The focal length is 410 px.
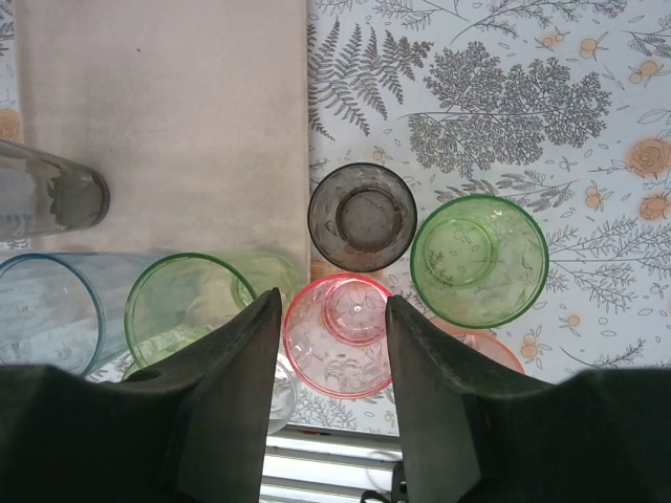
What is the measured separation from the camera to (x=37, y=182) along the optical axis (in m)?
0.30

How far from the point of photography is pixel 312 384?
27.5 cm

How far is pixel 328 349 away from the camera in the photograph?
0.36m

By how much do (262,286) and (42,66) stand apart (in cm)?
33.0

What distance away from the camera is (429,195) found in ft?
1.12

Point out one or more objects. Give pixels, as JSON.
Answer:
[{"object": "grey glass", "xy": [362, 217]}, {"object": "green glass", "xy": [479, 259]}, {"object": "pink glass", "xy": [341, 341]}]

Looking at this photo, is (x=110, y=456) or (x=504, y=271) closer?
(x=110, y=456)

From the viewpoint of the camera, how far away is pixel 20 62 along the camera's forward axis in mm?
383

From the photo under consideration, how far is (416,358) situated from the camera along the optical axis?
9.1cm

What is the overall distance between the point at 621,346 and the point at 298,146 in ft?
1.02

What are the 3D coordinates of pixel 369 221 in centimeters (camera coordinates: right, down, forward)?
(2.7, -2.4, 34.8)

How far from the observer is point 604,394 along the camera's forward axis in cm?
3.4

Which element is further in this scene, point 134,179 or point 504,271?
point 134,179

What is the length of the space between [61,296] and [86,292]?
2.4cm

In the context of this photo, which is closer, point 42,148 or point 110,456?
point 110,456

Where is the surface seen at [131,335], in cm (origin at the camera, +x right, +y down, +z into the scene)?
(-11.7, 4.9, 23.3)

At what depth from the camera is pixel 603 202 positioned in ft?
1.06

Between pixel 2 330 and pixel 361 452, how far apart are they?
287mm
